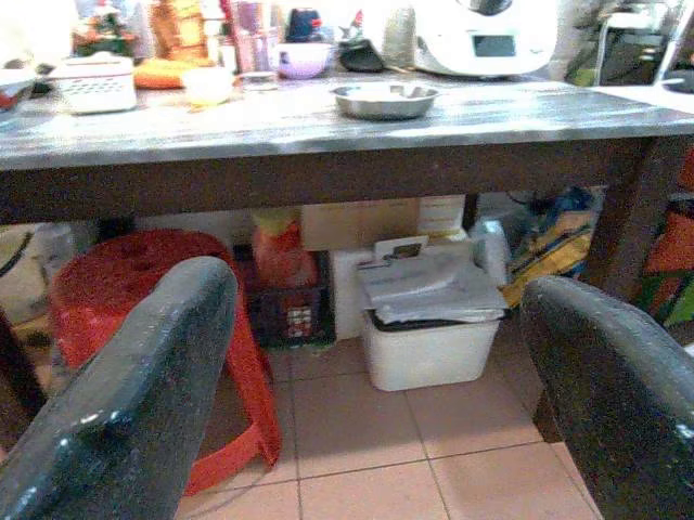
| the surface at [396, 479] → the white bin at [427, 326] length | 0.33 m |
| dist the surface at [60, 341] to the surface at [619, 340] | 0.78 m |
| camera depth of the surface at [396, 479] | 0.91 m |
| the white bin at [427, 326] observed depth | 0.99 m |
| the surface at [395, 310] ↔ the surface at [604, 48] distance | 0.79 m |
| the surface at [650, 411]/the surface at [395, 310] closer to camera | the surface at [650, 411] |
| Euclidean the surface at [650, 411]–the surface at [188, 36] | 1.07 m |
